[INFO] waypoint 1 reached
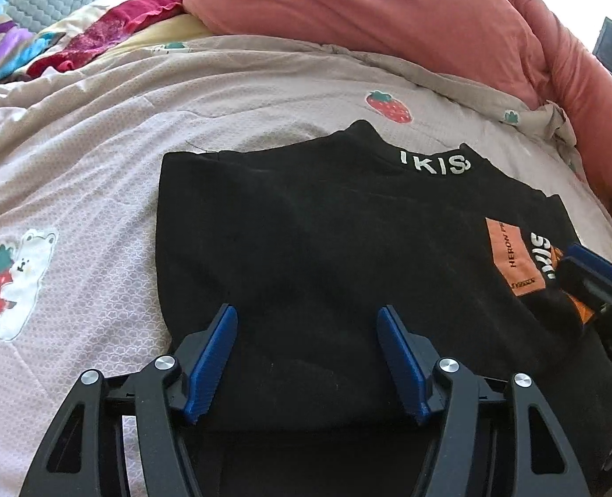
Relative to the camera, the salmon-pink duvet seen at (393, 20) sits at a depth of 283 millimeters.
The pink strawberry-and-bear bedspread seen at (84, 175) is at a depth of 160 millimeters.
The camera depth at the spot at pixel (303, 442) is 88 millimeters.
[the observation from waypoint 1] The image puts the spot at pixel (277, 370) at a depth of 95 millimeters.
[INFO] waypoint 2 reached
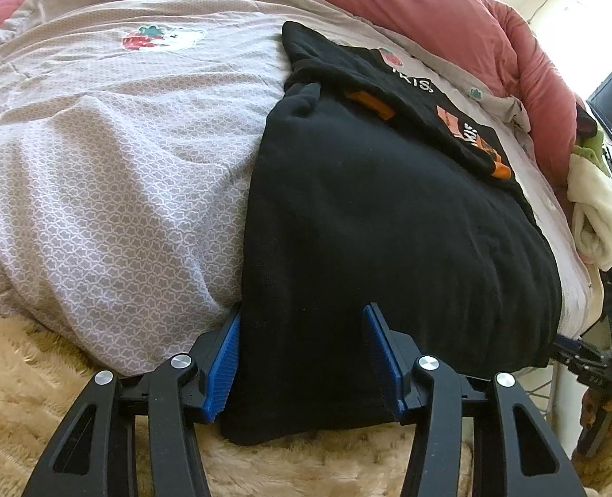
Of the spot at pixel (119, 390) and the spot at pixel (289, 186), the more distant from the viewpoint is the spot at pixel (289, 186).
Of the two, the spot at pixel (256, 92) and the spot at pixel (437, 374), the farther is the spot at pixel (256, 92).
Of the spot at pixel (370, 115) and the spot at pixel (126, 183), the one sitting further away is the spot at pixel (370, 115).
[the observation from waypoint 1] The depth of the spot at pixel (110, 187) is 155 millimeters.
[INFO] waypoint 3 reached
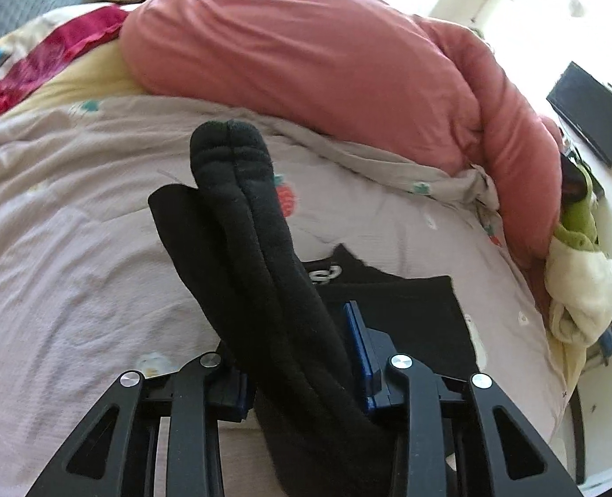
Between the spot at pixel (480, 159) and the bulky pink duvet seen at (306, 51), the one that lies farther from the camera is the spot at pixel (480, 159).
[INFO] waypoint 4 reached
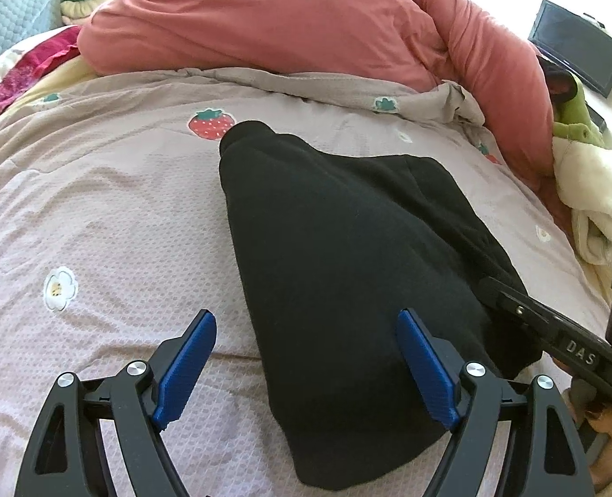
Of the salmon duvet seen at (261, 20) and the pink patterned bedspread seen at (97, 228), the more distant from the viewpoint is the salmon duvet.
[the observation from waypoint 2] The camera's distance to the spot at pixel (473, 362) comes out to 159 millimeters.
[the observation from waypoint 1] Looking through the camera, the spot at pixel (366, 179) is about 188 millimeters away.
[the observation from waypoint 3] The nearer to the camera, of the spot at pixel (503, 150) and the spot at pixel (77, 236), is the spot at pixel (77, 236).
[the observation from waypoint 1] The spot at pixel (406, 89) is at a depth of 331 millimeters.
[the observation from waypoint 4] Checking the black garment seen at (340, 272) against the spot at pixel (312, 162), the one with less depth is the black garment seen at (340, 272).
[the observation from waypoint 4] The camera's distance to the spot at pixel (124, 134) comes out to 243 millimeters.
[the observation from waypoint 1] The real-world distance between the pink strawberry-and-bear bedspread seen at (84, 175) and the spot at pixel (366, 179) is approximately 224 millimeters.
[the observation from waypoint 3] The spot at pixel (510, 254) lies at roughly 497 millimeters from the camera.
